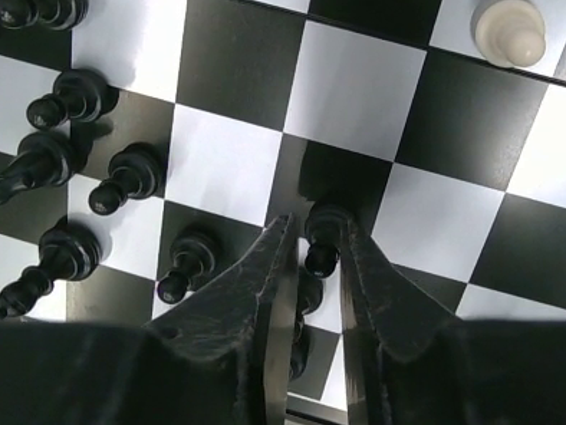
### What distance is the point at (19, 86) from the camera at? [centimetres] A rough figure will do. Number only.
17

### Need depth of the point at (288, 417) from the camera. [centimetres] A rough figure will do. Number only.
21

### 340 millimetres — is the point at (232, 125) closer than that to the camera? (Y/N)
Y

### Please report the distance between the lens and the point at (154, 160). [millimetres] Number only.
166

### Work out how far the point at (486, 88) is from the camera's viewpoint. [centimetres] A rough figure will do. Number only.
14

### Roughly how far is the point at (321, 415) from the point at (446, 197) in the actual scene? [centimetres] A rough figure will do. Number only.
10

